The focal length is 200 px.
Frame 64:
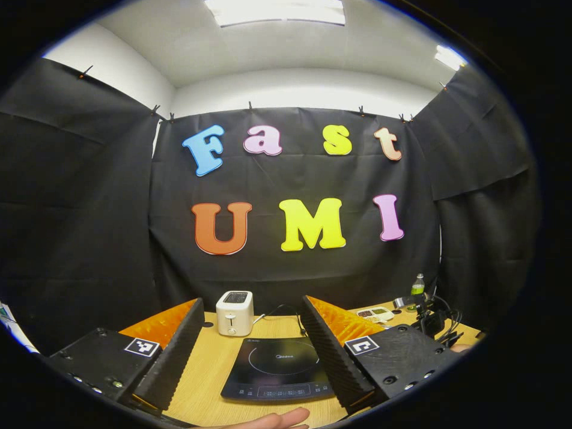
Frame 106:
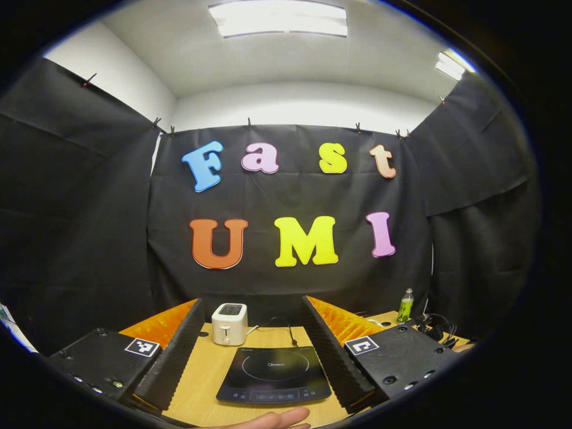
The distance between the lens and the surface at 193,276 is 0.850 m.
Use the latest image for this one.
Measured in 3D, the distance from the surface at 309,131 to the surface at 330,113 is 0.795 m.
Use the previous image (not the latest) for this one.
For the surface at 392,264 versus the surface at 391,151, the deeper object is the surface at 391,151.
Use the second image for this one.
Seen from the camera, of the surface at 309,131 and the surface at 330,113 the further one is the surface at 330,113.
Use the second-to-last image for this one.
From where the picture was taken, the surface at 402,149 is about 1.051 m away.
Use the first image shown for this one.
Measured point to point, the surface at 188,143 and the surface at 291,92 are 1.229 m apart.
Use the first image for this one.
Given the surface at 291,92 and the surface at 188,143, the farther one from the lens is the surface at 291,92.
